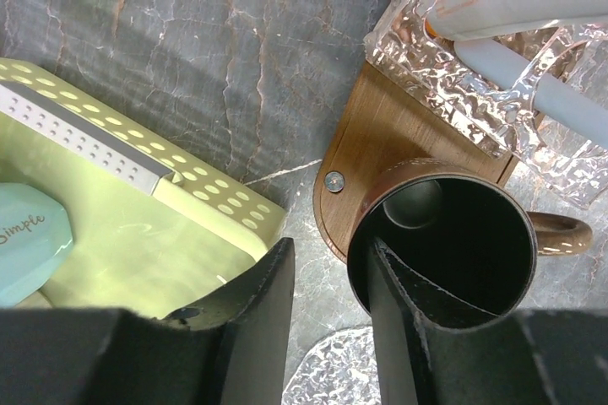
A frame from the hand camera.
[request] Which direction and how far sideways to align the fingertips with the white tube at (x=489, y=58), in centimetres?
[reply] right: 5.1
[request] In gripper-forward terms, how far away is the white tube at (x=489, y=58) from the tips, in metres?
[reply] 0.028
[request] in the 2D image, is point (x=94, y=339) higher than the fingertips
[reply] no
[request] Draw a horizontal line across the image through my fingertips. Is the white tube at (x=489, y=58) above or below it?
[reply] above
